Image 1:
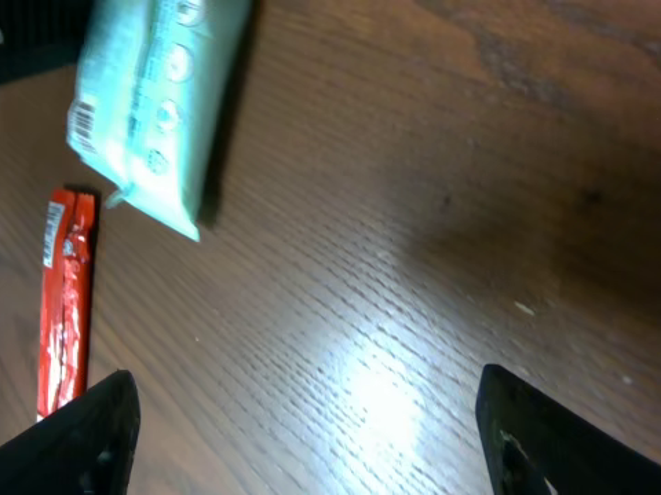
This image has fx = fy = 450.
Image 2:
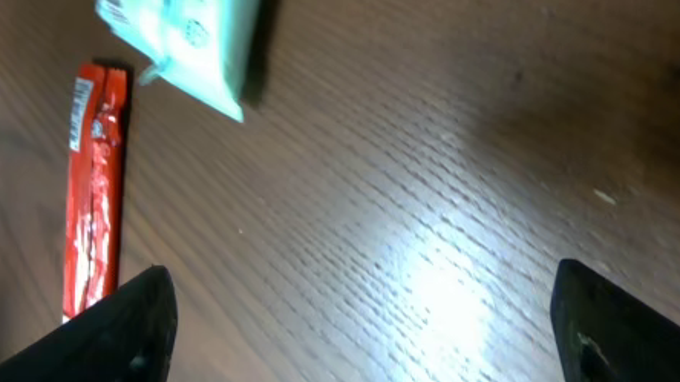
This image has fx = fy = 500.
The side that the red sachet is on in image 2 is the left.
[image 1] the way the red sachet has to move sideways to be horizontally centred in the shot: right.
